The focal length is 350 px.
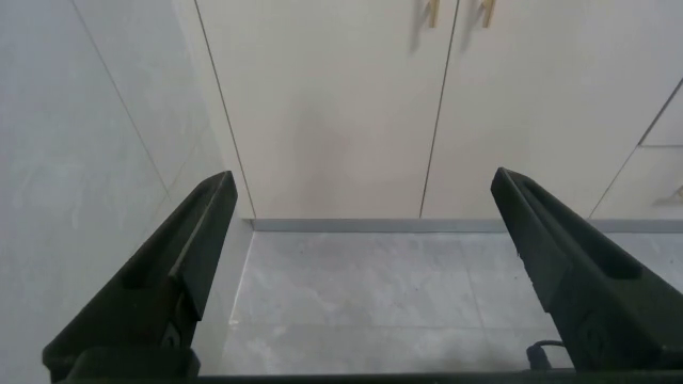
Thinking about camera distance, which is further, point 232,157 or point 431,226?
point 431,226

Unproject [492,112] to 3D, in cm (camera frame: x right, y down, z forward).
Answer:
(28.8, -15.8, 65.5)

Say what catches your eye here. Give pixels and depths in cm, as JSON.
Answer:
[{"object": "floor", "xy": [363, 288], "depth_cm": 84.3}, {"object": "cabinet doors", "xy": [342, 107], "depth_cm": 64.8}]

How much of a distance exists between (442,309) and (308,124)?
51.5 cm

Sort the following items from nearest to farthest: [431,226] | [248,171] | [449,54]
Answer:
[449,54] → [248,171] → [431,226]

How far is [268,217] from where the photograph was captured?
850mm

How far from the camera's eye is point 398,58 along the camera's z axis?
1.920 feet

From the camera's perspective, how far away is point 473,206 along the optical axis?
825 millimetres

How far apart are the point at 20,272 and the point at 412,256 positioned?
0.767 meters

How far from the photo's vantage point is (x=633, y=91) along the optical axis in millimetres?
624

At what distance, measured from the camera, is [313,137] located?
0.694 meters

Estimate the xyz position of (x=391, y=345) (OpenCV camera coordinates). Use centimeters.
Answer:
(10.9, 32.2, 74.7)

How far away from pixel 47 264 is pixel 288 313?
53.5 cm

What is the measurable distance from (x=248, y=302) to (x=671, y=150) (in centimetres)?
97.2

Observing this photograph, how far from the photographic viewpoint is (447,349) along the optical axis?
737mm

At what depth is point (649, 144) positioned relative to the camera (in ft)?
2.300

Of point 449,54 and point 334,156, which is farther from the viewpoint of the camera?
point 334,156

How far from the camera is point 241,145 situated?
2.317 feet
